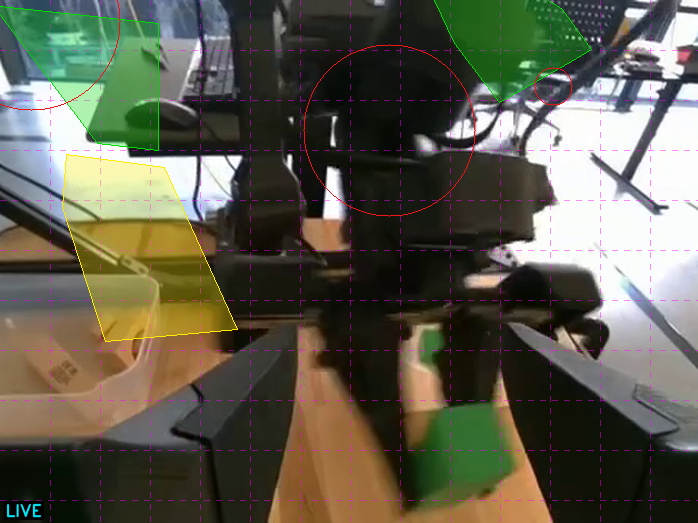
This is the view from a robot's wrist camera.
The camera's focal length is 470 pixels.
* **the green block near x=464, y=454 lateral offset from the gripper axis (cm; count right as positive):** 2.8
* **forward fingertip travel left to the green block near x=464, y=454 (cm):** 4.2
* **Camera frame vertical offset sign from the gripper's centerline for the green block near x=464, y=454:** down
